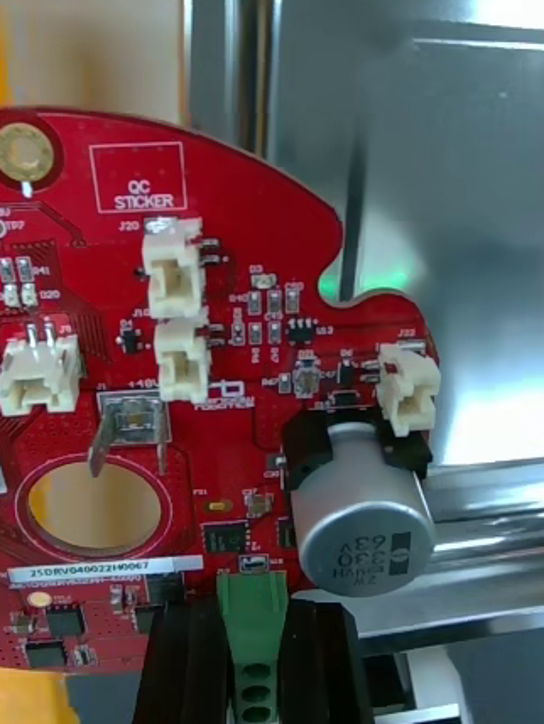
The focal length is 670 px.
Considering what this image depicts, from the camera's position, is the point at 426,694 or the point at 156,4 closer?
the point at 156,4

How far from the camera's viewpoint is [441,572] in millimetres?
258

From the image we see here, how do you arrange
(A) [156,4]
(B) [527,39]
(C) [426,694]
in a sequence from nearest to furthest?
(A) [156,4], (B) [527,39], (C) [426,694]

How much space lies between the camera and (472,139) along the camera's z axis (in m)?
0.197

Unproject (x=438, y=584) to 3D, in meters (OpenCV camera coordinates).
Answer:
(0.062, 0.083, 0.255)

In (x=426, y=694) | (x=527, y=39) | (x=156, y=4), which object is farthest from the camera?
(x=426, y=694)

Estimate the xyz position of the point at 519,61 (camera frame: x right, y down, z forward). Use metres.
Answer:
(0.073, -0.088, 0.189)

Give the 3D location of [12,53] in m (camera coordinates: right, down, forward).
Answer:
(-0.066, -0.079, 0.162)

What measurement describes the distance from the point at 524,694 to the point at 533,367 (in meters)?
0.514

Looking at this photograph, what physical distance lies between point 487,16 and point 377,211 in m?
0.063

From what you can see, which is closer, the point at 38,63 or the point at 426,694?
the point at 38,63

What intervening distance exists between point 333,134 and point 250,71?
32 millimetres

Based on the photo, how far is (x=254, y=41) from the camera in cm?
16.5

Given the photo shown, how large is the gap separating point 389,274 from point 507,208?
0.043 meters

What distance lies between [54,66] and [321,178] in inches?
3.11

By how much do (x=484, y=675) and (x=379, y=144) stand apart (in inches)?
22.17

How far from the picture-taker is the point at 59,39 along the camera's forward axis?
163 millimetres

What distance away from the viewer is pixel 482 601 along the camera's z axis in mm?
253

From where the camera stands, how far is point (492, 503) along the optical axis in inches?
10.44

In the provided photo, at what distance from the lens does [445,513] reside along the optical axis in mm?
262

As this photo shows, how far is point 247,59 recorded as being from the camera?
161 mm

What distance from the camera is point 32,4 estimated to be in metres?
0.158
